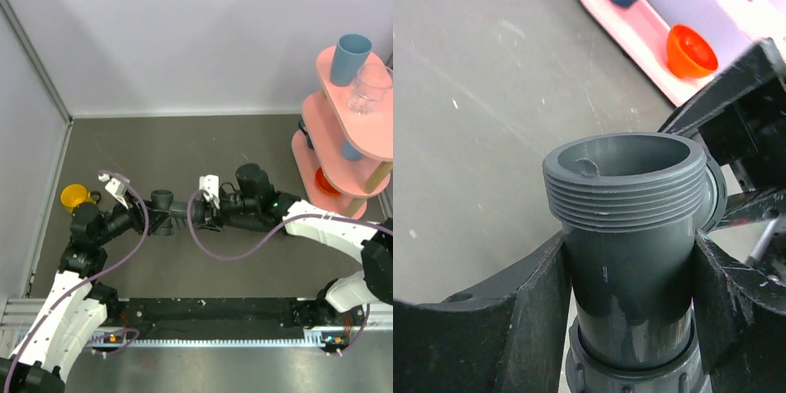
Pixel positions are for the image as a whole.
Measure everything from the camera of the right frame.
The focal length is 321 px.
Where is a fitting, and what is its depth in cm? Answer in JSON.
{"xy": [624, 188], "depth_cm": 9.1}
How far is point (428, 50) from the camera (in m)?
0.37
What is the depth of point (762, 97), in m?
0.21
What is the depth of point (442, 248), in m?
0.29
